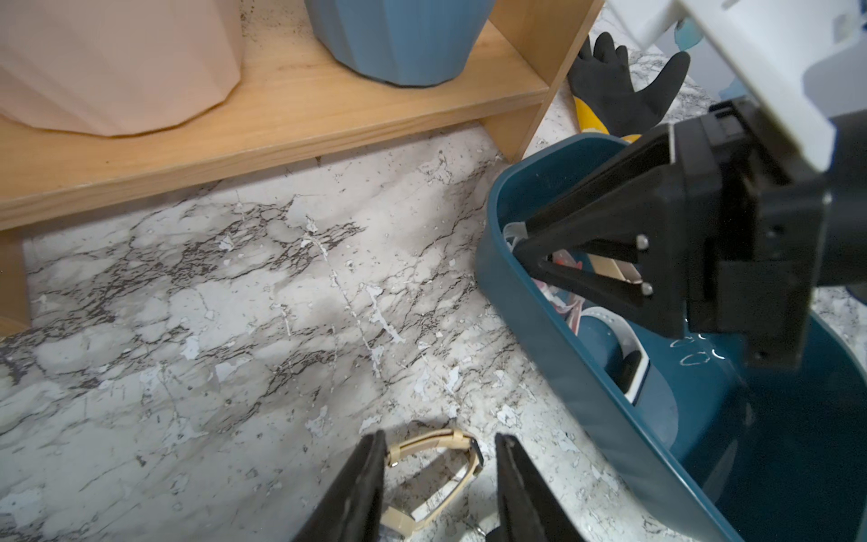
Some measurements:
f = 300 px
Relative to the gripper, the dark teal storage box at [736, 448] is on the right.
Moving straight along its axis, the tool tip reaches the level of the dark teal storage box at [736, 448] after 3.0 in.
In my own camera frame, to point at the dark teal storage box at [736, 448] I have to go down.
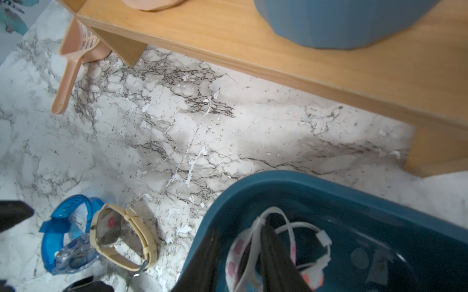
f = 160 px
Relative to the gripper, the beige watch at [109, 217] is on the left.
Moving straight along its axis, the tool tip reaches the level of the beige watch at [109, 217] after 2.3 in.
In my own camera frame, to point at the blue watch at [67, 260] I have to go down.
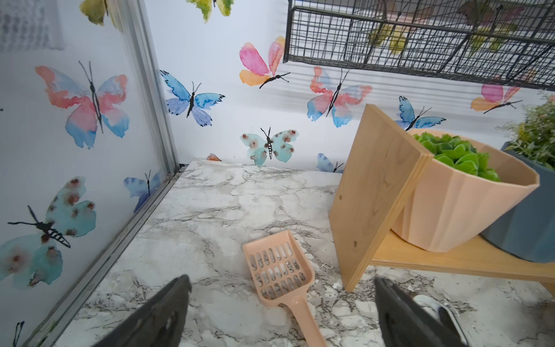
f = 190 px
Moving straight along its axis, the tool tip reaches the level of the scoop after 5.7 in.
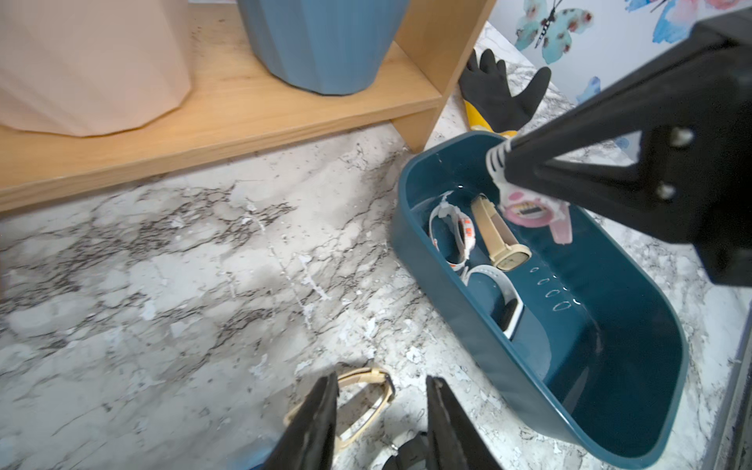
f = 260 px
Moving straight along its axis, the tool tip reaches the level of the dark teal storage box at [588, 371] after 4.1 in.
